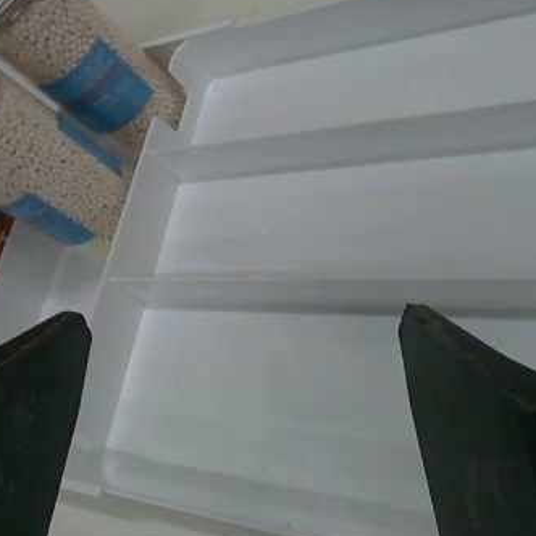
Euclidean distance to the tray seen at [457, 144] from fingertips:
19 cm
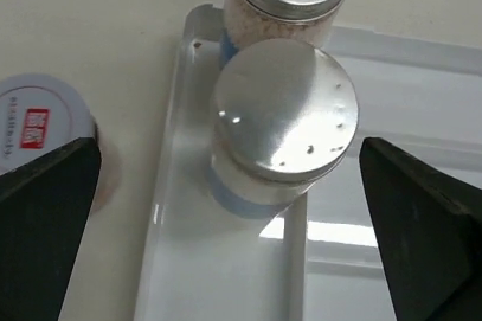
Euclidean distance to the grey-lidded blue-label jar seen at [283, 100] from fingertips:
4 cm
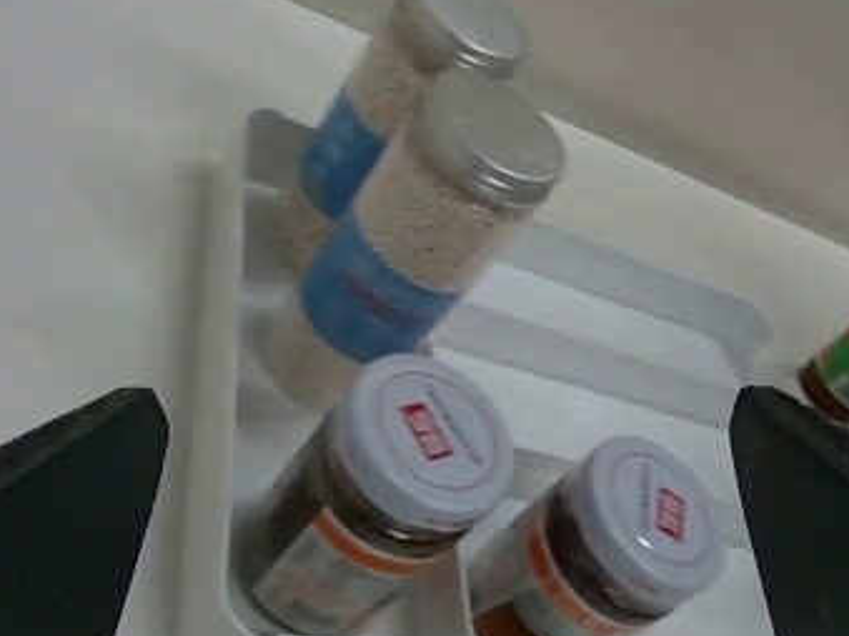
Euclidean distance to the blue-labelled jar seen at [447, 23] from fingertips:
26 cm
